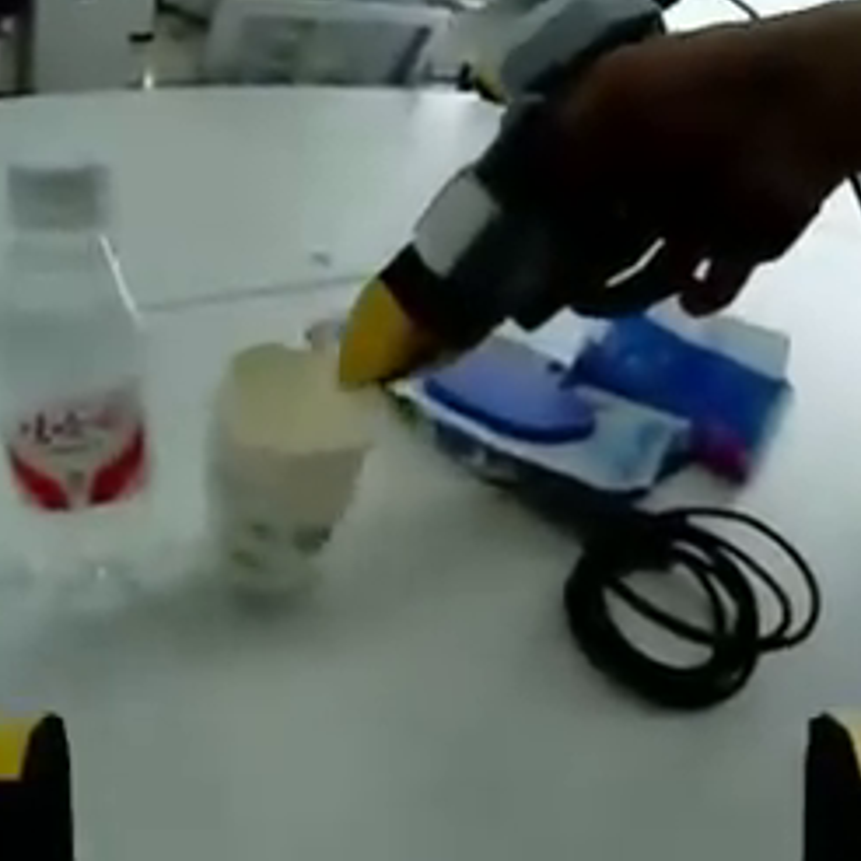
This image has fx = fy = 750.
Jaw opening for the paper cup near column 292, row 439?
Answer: 5.5 cm
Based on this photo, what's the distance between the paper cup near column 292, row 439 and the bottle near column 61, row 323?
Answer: 9.4 cm
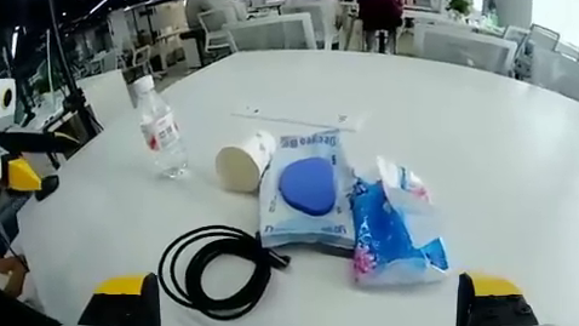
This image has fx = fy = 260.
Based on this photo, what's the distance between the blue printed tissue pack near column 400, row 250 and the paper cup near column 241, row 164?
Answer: 23.3 cm
